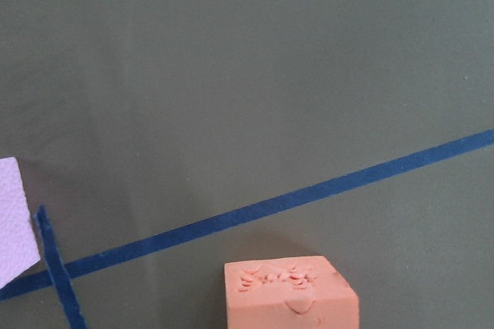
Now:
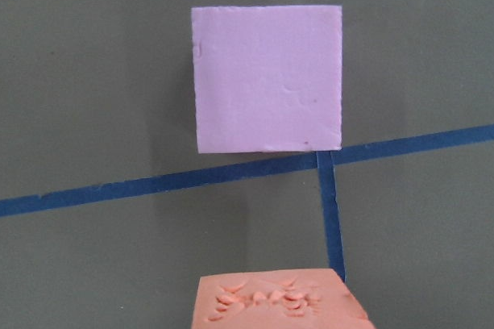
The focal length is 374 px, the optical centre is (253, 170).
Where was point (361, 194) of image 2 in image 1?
[108, 302]
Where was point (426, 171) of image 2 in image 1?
[171, 268]
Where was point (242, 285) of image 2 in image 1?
moved
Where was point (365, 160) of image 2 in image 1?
[104, 269]
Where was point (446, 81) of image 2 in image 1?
[172, 178]
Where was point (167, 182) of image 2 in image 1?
out of view
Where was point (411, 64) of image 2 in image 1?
[130, 168]
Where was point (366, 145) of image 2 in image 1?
[101, 253]
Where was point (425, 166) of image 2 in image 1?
[169, 264]
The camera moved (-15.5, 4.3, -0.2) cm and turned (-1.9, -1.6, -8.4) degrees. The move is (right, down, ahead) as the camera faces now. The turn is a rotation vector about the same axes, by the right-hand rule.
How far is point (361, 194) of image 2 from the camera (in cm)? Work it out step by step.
In image 1: (108, 302)
Lens distortion: small
Without the rotation = (108, 302) rotated by (1.9, 1.6, 8.4) degrees = (105, 266)
Parallax in x = 105 - 361 = -256 px
Pixels from centre = 105 - 253 = -148 px
Depth = (focal length * move right - pixels from centre * move ahead) / parallax = (374 * (-15.5) - (-148) * (-0.2)) / (-256) = (-5797 - 29.6) / (-256) = -5826.6 / (-256) = 22.8 cm
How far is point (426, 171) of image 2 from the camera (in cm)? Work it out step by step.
In image 1: (171, 268)
Lens distortion: small
Without the rotation = (171, 268) rotated by (1.9, 1.6, 8.4) degrees = (170, 242)
Parallax in x = 170 - 426 = -256 px
Pixels from centre = 170 - 253 = -83 px
Depth = (focal length * move right - pixels from centre * move ahead) / parallax = (374 * (-15.5) - (-83) * (-0.2)) / (-256) = (-5797 - 16.6) / (-256) = -5813.6 / (-256) = 22.7 cm
